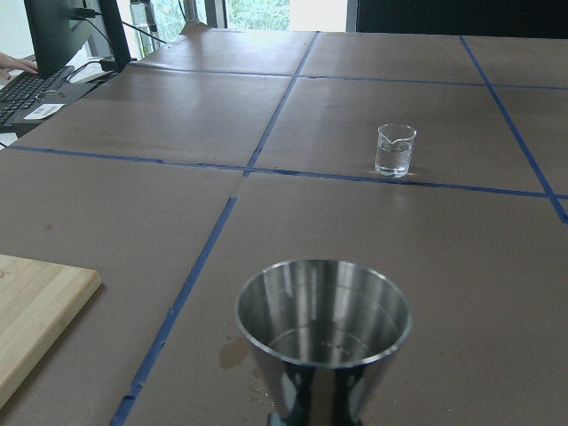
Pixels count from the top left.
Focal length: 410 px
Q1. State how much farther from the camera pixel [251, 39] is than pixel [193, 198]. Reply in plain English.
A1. About 62.2 cm.

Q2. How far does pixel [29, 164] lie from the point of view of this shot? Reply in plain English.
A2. The depth is 61.2 cm.

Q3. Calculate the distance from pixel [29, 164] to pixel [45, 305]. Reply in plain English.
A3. The distance is about 33.3 cm.

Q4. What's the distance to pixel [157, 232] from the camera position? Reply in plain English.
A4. Approximately 47.8 cm.

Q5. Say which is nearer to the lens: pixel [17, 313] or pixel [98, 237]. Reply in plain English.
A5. Pixel [17, 313], it seems.

